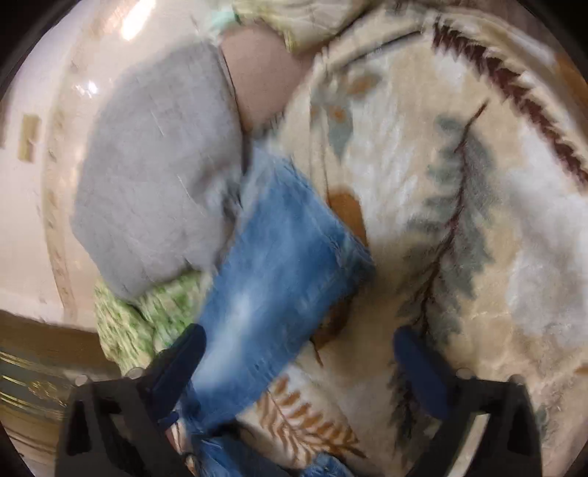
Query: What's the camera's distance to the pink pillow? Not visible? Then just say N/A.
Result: Approximately 266 mm
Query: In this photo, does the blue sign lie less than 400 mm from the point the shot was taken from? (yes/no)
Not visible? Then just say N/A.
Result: N/A
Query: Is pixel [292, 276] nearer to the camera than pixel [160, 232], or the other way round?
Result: Pixel [292, 276]
